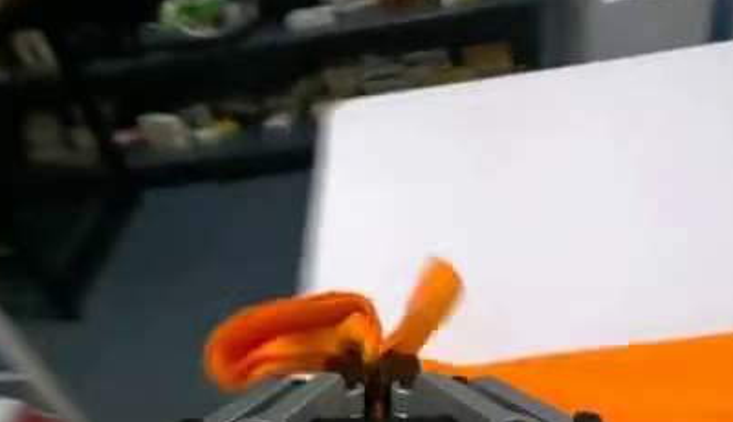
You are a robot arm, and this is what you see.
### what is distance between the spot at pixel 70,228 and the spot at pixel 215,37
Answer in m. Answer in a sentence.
The real-world distance between the spot at pixel 70,228 and the spot at pixel 215,37 is approximately 0.80 metres.

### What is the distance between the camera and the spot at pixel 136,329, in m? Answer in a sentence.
Relative to the camera, the spot at pixel 136,329 sits at a depth of 1.56 metres.

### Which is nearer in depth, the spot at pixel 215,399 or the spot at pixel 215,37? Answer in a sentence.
Checking the spot at pixel 215,399 against the spot at pixel 215,37, the one with less depth is the spot at pixel 215,399.

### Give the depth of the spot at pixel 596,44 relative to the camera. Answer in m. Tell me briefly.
The depth of the spot at pixel 596,44 is 1.58 metres.

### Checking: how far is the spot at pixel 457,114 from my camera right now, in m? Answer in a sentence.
Looking through the camera, the spot at pixel 457,114 is about 0.57 metres away.

